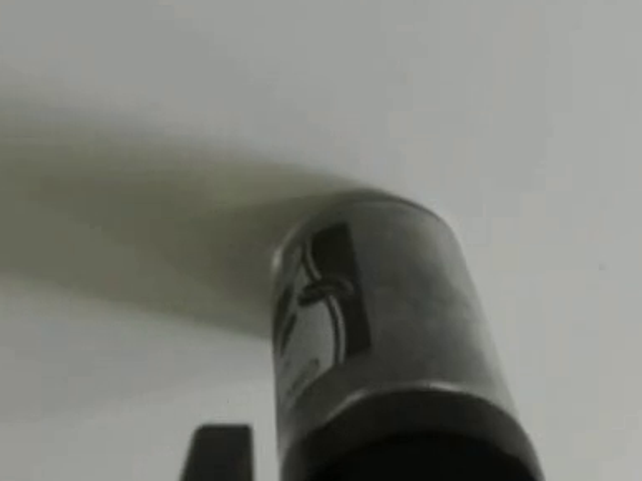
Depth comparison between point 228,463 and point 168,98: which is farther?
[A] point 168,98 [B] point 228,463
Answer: [A]
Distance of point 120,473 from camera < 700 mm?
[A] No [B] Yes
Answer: [B]
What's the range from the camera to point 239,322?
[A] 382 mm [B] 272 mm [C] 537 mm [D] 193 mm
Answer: [B]
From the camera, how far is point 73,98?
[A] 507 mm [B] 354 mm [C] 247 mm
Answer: [C]
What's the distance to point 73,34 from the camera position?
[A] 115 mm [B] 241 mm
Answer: [B]
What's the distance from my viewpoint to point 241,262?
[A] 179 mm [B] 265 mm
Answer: [B]
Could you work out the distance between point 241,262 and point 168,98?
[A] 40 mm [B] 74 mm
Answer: [A]
